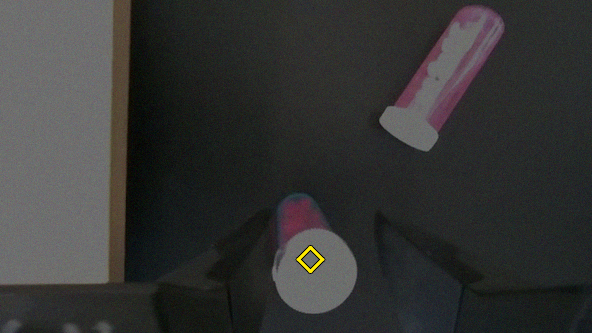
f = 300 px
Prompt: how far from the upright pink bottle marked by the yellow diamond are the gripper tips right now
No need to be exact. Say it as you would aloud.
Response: Two centimetres.

